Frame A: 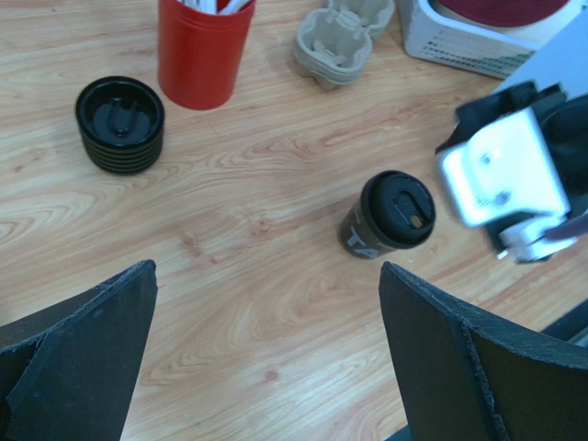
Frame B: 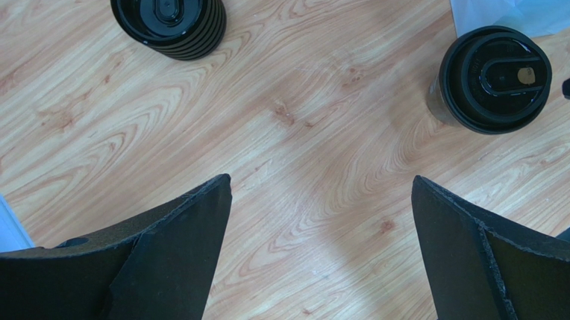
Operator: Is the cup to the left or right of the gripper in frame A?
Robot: Left.
